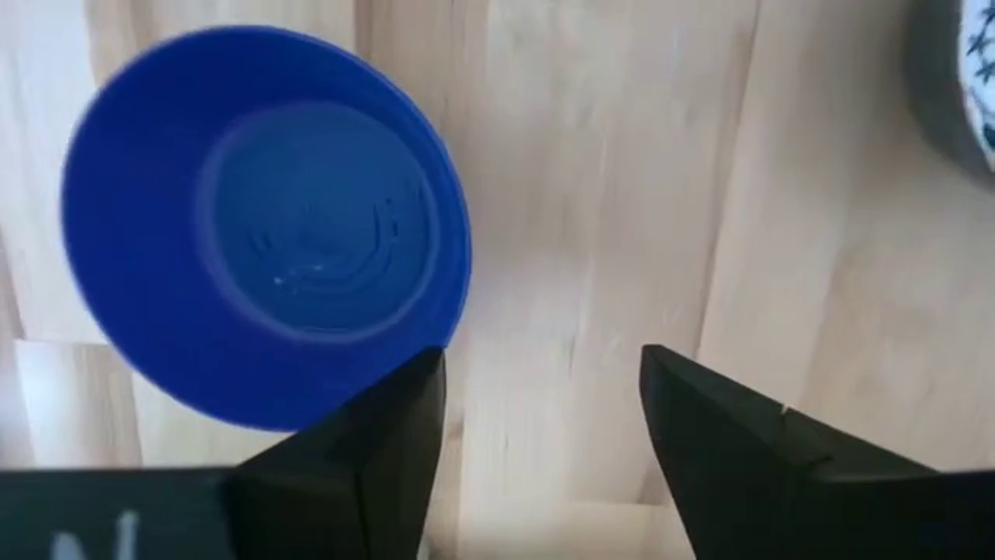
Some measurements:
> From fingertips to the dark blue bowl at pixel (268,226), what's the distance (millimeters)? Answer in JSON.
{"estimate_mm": 130}
